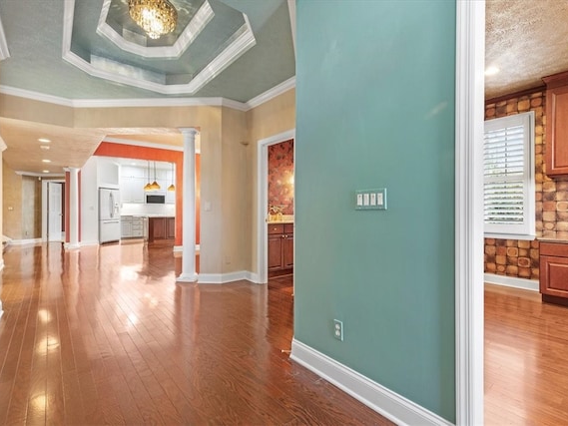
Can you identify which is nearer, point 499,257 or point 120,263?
point 499,257

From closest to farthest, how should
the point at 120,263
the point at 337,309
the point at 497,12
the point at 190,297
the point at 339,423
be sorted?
1. the point at 339,423
2. the point at 337,309
3. the point at 497,12
4. the point at 190,297
5. the point at 120,263

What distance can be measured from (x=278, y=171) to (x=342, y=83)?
4031 millimetres

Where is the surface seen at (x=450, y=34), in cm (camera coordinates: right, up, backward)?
(78, 84, -143)

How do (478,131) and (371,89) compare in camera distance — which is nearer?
(478,131)

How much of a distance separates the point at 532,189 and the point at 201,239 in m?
4.91

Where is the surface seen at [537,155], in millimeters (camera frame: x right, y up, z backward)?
(3520, 803, -4187)

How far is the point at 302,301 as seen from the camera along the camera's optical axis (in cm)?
236

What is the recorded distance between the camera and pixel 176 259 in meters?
7.23

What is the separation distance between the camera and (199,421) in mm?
1685

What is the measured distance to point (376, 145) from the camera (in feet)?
5.84

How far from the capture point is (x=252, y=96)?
4762 mm

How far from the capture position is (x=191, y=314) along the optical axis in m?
3.46

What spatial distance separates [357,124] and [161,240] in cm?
1041

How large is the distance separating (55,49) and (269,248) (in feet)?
11.9

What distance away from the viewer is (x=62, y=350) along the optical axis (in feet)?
8.46

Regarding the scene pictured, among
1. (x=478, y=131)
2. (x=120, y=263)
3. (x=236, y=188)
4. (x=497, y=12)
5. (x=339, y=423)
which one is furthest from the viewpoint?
(x=120, y=263)

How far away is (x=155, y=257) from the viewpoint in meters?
7.59

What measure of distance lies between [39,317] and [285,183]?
4193mm

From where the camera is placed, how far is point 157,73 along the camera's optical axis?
14.7 ft

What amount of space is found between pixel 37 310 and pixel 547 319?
18.3 ft

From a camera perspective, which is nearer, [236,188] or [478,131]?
[478,131]

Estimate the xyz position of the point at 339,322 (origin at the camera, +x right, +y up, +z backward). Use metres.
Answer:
(0.37, -0.72, -2.02)
